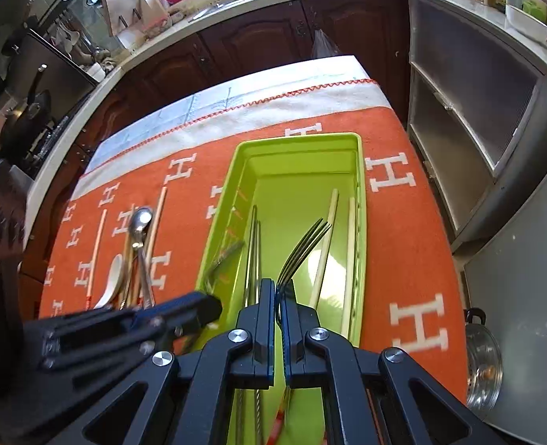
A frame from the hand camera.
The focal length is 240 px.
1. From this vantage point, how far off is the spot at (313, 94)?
319 millimetres.
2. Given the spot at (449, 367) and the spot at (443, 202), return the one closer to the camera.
The spot at (449, 367).
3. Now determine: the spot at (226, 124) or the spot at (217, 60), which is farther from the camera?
The spot at (217, 60).
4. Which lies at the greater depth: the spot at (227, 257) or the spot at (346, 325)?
The spot at (227, 257).
